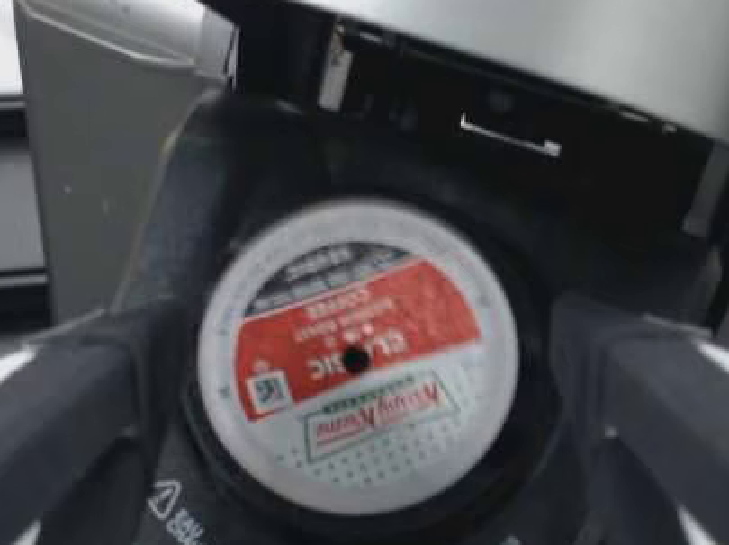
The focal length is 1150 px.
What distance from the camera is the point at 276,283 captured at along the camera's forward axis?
0.583 feet

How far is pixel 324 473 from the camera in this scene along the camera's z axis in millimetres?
173

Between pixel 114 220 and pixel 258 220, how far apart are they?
103mm

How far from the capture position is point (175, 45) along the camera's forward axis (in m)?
0.25

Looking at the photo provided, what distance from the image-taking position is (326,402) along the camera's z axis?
0.572 feet

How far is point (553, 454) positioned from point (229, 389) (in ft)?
0.17

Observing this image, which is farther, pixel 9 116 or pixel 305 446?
pixel 9 116

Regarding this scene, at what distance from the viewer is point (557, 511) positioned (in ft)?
0.58

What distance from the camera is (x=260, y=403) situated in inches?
6.90

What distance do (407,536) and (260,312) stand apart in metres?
0.04

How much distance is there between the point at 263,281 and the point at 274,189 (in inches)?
1.01

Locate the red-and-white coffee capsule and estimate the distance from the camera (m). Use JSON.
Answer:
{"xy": [359, 355], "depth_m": 0.175}

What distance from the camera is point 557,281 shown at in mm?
188

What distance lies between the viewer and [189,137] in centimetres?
20.7

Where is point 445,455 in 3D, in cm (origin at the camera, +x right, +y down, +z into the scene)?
(1.2, 2.8, 17.3)

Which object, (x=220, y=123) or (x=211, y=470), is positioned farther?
(x=220, y=123)

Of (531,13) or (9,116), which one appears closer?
(531,13)

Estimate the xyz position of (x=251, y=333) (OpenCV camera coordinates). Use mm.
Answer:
(-17, 9, 177)
